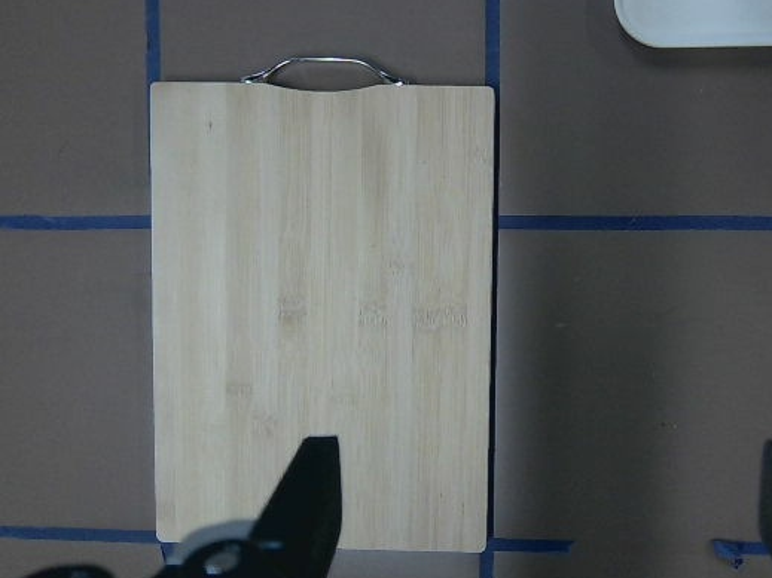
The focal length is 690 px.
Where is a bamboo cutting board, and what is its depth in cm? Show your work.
Location: (322, 220)
Edge pixels: (154, 314), (490, 319)
Apparent size = √((490 - 154)² + (319 - 314)²) = 336 px
Physical size ≈ 24.2 cm
Distance = focal length × physical size / apparent size = 690 × 24.2 / 336 = 49.7 cm
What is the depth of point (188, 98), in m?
0.487
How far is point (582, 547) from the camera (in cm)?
50.5
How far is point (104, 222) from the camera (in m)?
0.501
